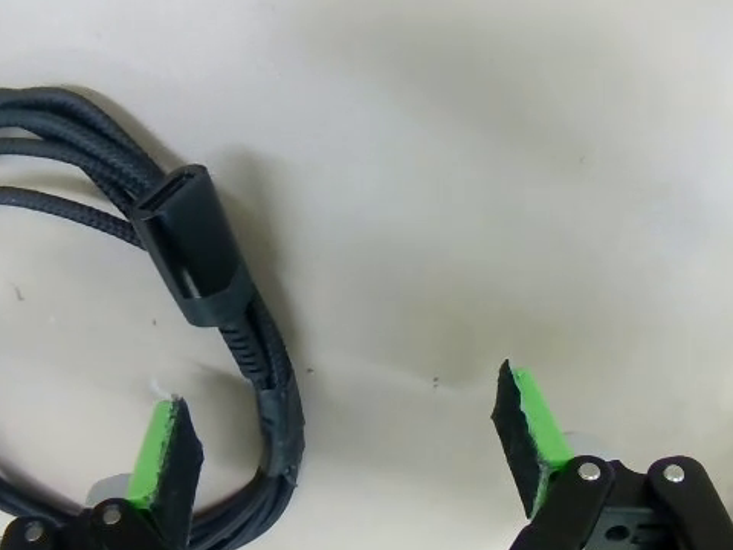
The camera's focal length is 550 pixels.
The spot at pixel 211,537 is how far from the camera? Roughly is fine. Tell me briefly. The spot at pixel 211,537 sits about 172 mm away.
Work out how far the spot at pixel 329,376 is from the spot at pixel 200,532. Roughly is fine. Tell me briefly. They're about 80 mm apart.
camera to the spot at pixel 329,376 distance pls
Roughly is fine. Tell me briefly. Estimated at 158 mm.
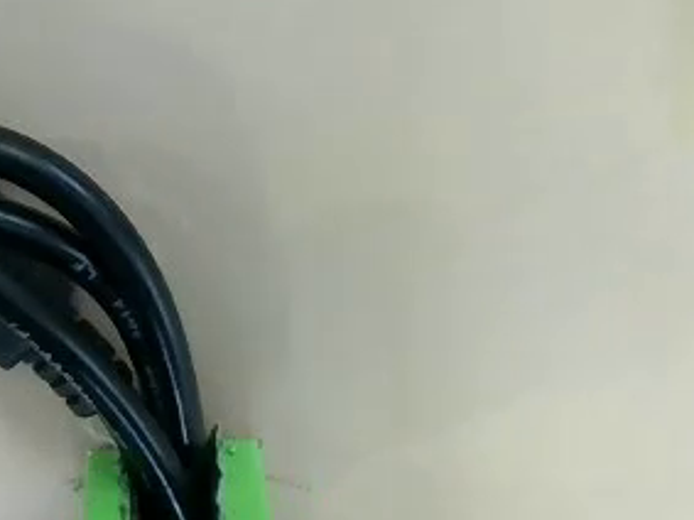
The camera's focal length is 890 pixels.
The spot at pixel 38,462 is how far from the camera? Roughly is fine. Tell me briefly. The spot at pixel 38,462 sits about 147 mm away.
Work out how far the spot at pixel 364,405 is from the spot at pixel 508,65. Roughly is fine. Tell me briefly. They're about 67 mm apart.
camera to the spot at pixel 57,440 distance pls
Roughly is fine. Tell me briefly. Estimated at 147 mm.
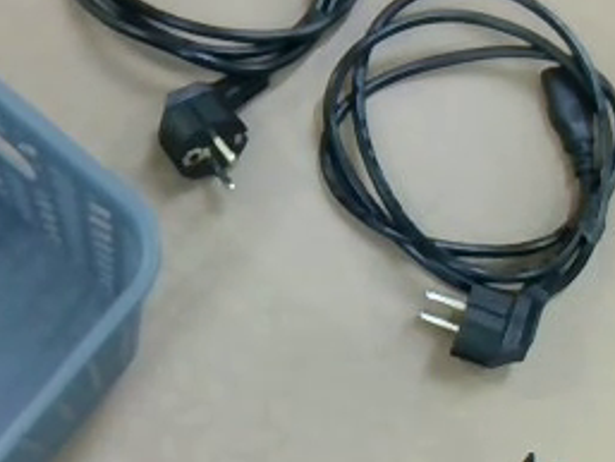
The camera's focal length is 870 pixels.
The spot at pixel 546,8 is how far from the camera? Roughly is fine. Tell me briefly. The spot at pixel 546,8 sits about 470 mm away.
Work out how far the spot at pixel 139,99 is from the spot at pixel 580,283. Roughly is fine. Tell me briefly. They're about 236 mm apart.
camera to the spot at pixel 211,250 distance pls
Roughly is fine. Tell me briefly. Estimated at 400 mm.
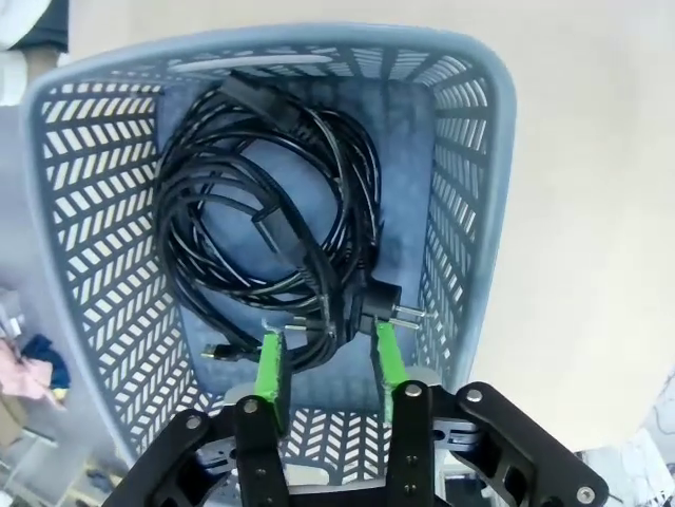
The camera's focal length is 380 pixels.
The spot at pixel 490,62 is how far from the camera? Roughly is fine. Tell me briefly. The spot at pixel 490,62 sits about 111 mm away.
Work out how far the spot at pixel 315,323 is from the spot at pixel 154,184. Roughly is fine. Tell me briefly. They're about 157 mm apart.
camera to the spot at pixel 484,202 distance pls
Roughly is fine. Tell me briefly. Estimated at 138 mm.
